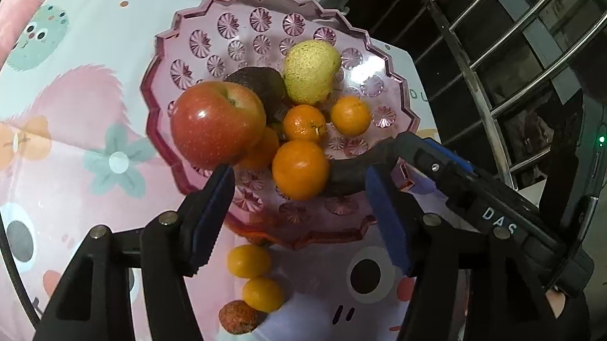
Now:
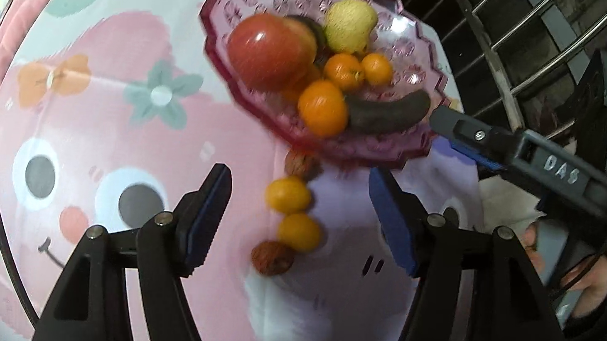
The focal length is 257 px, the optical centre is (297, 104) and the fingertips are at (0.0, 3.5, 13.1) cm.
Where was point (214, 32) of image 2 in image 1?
[157, 105]
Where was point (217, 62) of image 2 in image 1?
[160, 144]
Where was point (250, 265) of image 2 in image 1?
[219, 324]
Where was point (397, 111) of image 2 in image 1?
[360, 172]
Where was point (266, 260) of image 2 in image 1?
[232, 323]
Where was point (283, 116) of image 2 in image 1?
[237, 189]
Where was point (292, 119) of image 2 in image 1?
[246, 191]
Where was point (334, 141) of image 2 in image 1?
[290, 211]
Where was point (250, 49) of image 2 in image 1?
[191, 129]
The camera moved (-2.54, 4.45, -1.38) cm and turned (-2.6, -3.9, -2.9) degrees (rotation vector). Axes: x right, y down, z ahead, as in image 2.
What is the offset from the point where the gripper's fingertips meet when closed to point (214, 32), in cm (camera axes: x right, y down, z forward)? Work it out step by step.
Same point in image 1: (157, 105)
Lens distortion: too large to triangulate
Depth by eye: about 18.6 cm
Right of the camera: about -6.4 cm
Down from the camera: about -5.6 cm
Offset = (right, down, depth) - fingertips = (-6.4, -5.6, 18.6) - (0.0, 3.5, 13.1) = (-6.4, -9.1, 5.5) cm
Between the fingers? no
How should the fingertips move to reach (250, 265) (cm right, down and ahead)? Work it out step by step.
Same point in image 1: (219, 324)
Lens distortion: too large to triangulate
Depth by eye: about 17.7 cm
Right of the camera: about -3.8 cm
Down from the camera: about 13.1 cm
Offset = (right, down, depth) - fingertips = (-3.8, 13.1, 17.7) - (0.0, 3.5, 13.1) = (-3.8, 9.6, 4.6) cm
Between the fingers? no
